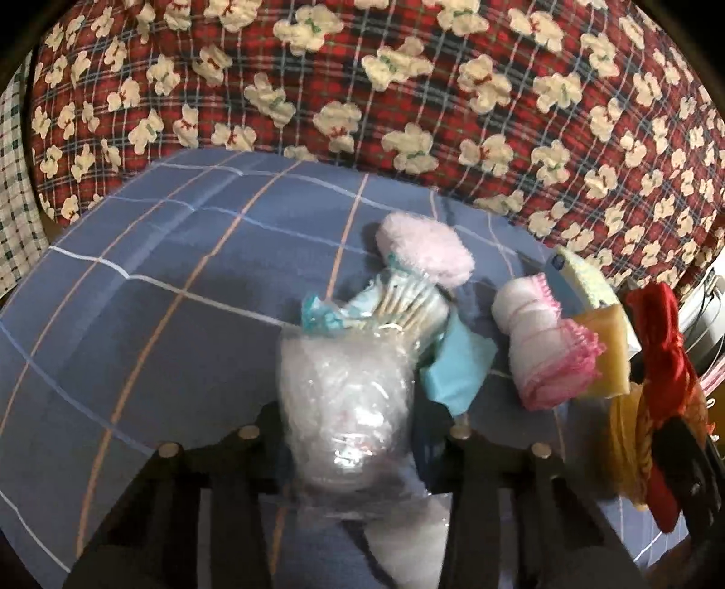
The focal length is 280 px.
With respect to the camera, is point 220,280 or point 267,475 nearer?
point 267,475

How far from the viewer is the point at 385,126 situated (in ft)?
0.92

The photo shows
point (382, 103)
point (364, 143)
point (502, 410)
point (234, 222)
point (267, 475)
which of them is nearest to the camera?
point (267, 475)

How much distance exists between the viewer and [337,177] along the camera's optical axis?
0.979ft

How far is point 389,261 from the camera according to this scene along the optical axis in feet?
0.61

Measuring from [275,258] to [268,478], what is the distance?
0.503 feet

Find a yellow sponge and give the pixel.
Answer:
(611,348)

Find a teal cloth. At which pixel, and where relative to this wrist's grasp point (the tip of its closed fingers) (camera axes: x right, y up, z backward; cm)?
(457, 367), offset (5.1, 0.6, 0.2)

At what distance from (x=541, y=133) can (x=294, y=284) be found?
0.36 meters

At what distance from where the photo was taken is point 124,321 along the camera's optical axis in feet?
0.40

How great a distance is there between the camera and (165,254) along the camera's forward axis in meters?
0.16

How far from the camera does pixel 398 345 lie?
0.11 metres

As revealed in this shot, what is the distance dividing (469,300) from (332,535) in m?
0.19

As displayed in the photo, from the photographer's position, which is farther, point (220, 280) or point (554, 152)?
point (554, 152)

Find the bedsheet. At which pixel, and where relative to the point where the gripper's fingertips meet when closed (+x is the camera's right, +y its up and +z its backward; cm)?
(159,272), offset (-13.2, 6.0, -2.2)

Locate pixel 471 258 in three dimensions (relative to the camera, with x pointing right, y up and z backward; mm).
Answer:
(93, 41, -205)

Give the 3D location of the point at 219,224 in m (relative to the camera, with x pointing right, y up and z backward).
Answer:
(-0.109, 0.070, -0.199)

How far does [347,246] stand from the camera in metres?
0.22

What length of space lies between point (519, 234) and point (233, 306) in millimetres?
384

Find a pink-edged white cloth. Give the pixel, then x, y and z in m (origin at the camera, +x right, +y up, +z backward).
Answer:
(538, 344), at (0.111, -0.021, -0.139)

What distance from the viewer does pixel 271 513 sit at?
8.9cm
